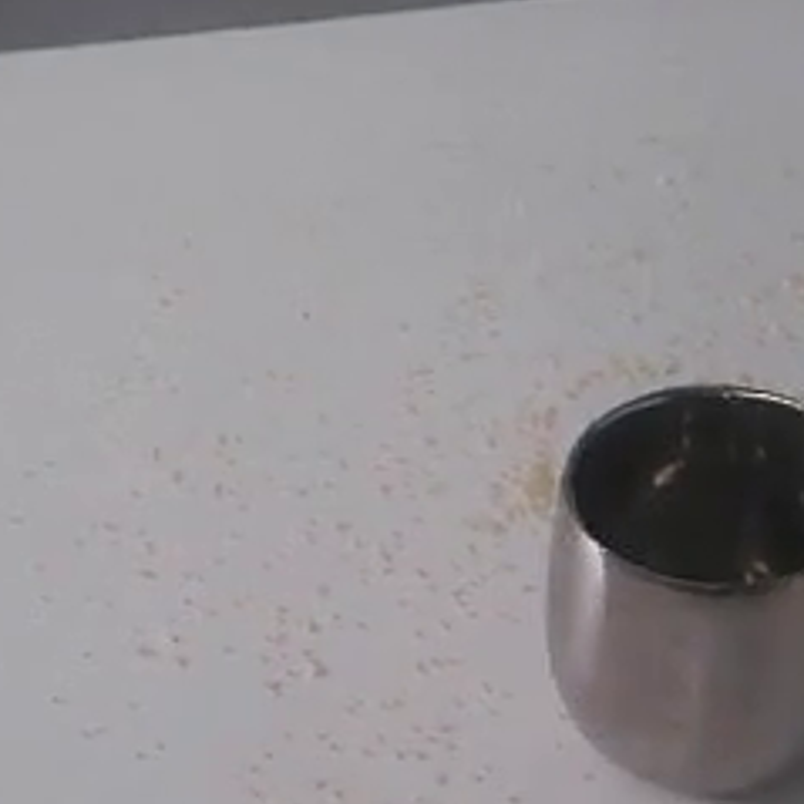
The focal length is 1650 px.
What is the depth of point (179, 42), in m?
0.689
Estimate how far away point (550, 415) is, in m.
0.492
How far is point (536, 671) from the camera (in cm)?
42.1
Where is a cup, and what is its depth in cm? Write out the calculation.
Pixel: (711, 617)
Edge pixels: (711, 388), (711, 795)
Size in pixels = 795 - 388 = 407 px
Physical size ≈ 9.2 cm
Distance from the camera = focal length × physical size / size in pixels = 1650 × 9.2 / 407 = 37.3 cm
